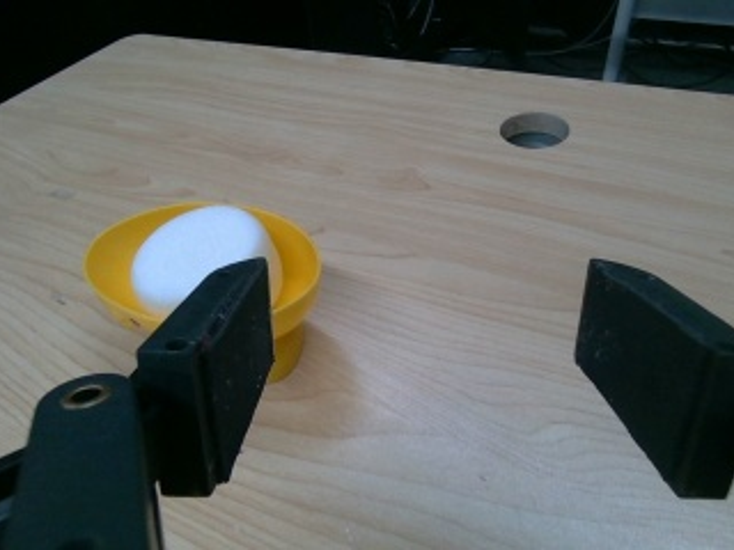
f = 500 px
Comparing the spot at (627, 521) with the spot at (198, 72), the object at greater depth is the spot at (198, 72).
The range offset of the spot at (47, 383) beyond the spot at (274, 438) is 0.044m.
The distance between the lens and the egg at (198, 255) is 0.224m.
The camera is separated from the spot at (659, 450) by 0.072m.
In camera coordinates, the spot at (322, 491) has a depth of 0.208m.
